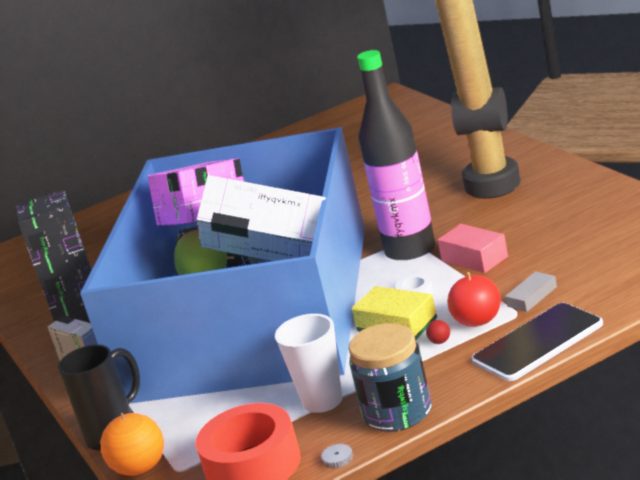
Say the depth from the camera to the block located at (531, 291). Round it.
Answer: 1.7 m
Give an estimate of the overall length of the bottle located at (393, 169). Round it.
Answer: 0.3 m
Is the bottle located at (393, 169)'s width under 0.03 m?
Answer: Nope
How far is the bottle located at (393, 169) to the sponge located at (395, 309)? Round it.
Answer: 0.2 m
